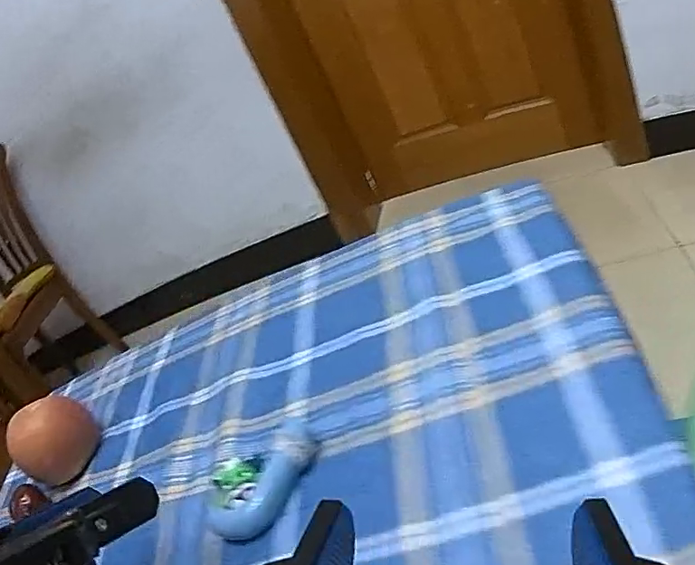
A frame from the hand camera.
How far is the spot at (207, 149) from me, looking through this camera? A rough figure will do.
About 1.7 m.

Could you estimate how far the spot at (148, 185) is from the camera? A rough figure will do.
About 1.8 m.

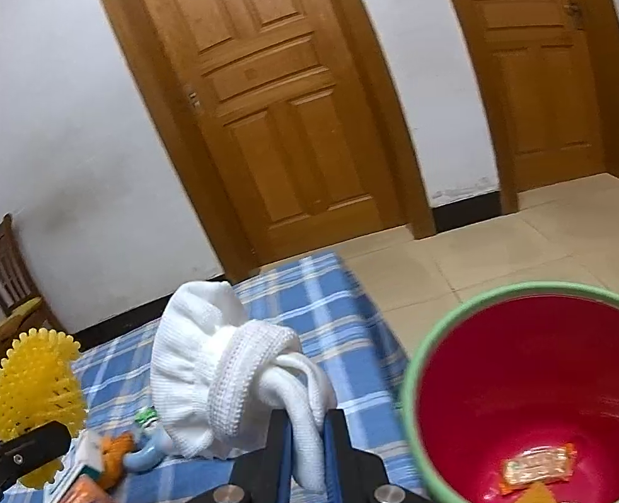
How far is the spot at (578, 233) from me, looking through this camera? A rough figure will do.
About 1.3 m.

Could you estimate how far the spot at (270, 28) is from the camera? A rough figure will do.
About 1.6 m.

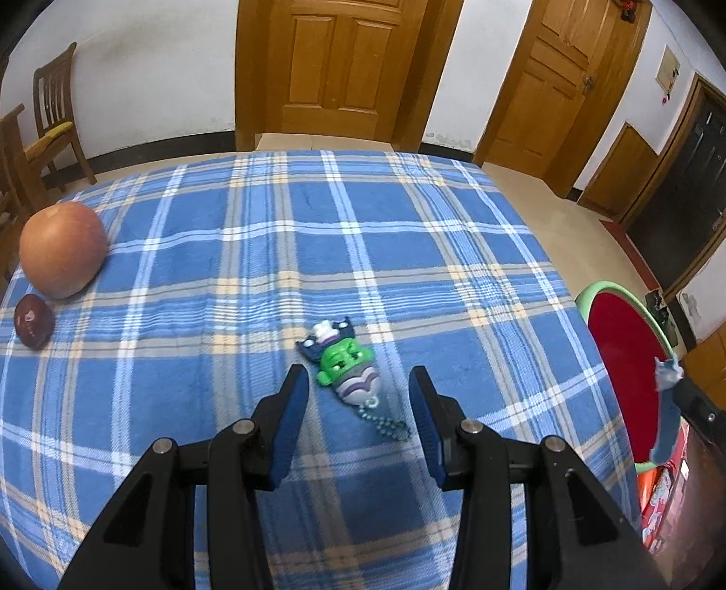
How far is the spot at (464, 239) from me, looking through this camera? A rough figure will do.
About 0.2 m.

Could you estimate how far the spot at (356, 244) is from the camera? A rough figure will do.
About 0.2 m.

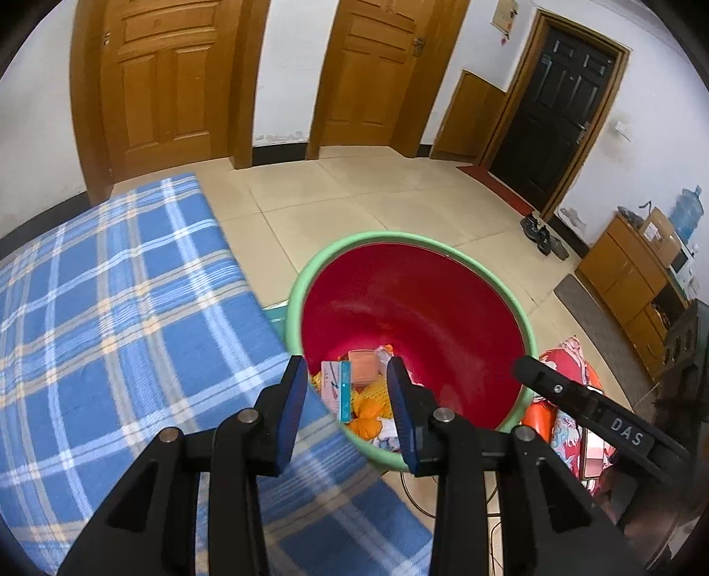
How far is the spot at (163, 121) from me, looking through this camera? A rough figure will do.
About 1.0 m.

Could you estimate how far the spot at (334, 362) is from the camera? A rough figure will do.
About 0.4 m.

